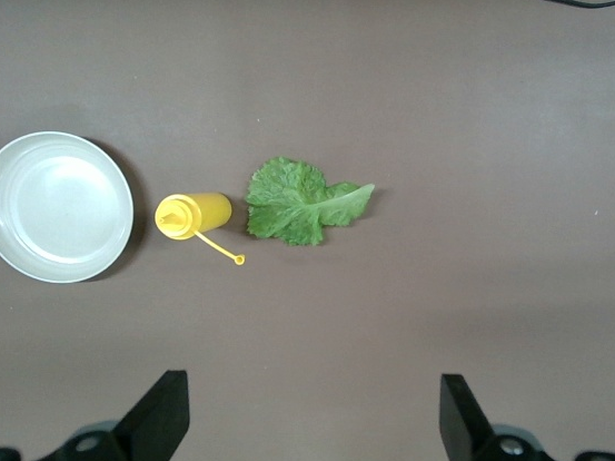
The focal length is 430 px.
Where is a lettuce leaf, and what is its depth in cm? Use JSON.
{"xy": [304, 202], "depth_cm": 56.4}
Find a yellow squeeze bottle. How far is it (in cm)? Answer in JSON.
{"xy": [194, 215], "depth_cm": 44.4}
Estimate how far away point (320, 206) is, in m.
0.560
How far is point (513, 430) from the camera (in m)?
0.621
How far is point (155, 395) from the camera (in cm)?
12.9
